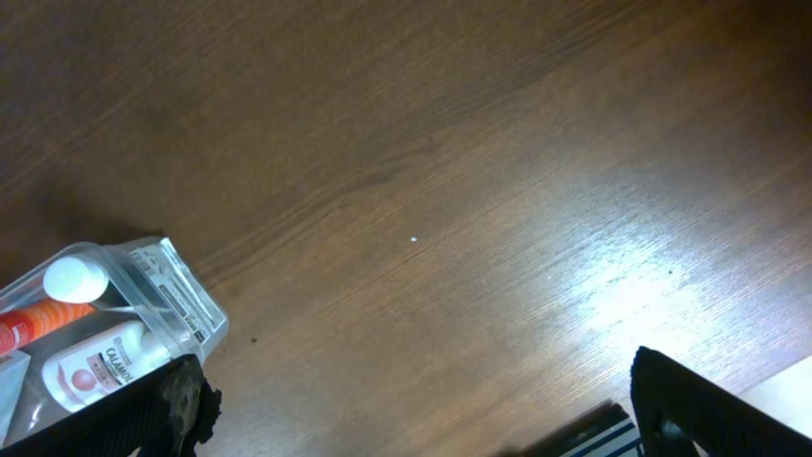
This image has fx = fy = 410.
[INFO] required lateral move for the bottle at 29,323: Left.
[INFO] camera depth of the bottle at 29,323: 0.302 m.
